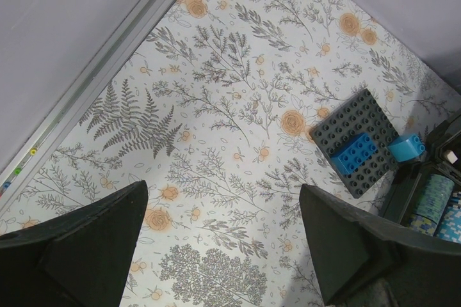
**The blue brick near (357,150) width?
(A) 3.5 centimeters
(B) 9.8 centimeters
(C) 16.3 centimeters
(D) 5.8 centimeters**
(A)

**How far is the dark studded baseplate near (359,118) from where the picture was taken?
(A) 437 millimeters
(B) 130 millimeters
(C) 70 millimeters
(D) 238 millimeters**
(A)

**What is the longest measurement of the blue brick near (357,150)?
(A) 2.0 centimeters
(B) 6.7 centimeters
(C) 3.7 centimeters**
(B)

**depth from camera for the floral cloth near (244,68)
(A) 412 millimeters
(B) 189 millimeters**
(A)

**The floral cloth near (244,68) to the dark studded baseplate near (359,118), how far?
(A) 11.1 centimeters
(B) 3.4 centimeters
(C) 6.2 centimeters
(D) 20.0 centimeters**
(D)

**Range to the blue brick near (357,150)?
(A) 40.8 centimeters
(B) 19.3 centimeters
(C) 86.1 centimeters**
(A)

